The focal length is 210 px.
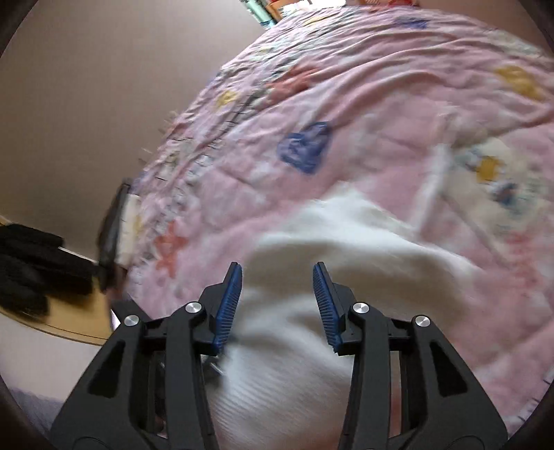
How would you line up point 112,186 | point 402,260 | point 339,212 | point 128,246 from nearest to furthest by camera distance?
point 402,260, point 339,212, point 128,246, point 112,186

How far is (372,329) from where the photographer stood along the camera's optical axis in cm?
6.9

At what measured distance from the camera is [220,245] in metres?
0.40

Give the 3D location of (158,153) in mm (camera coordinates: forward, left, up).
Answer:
(756, 495, 259)

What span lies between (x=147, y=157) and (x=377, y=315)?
1940 millimetres

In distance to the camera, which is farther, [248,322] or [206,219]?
[206,219]

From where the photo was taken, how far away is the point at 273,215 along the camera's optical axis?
0.36 metres

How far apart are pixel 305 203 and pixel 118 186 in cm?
183.5

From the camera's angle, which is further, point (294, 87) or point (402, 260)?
point (294, 87)

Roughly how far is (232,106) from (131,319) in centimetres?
62.8

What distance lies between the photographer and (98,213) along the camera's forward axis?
1.42 metres

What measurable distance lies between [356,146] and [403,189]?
11.0cm

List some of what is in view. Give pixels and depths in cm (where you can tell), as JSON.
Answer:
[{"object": "beige wall", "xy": [103, 86]}, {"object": "blanket", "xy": [346, 103], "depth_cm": 36.2}]

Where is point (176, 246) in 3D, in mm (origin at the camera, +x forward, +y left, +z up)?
(475, 247, -74)

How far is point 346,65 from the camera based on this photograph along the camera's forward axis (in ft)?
1.32

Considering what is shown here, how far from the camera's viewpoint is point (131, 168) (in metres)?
1.48

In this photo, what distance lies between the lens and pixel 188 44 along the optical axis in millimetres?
1194

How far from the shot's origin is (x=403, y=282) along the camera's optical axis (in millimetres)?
208
